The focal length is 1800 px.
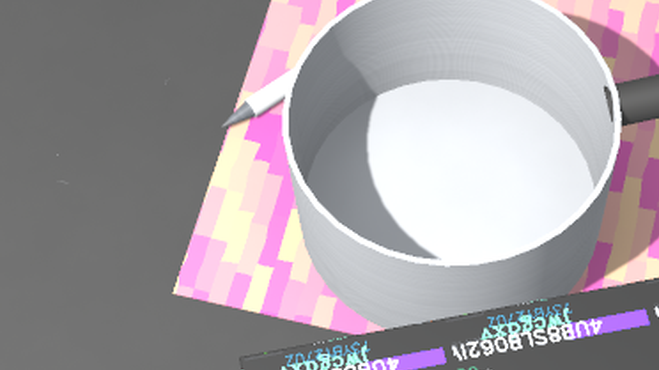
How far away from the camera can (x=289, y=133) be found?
0.92 meters

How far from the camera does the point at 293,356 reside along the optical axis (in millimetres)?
777

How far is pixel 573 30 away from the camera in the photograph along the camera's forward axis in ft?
3.06

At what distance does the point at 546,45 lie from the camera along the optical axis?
96.5 cm

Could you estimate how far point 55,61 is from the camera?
1.05 metres

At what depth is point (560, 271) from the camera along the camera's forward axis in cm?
92.3

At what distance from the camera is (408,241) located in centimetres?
98.0

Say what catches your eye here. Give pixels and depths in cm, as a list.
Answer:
- pot (496,138): 100.9 cm

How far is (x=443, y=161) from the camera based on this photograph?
1003 millimetres
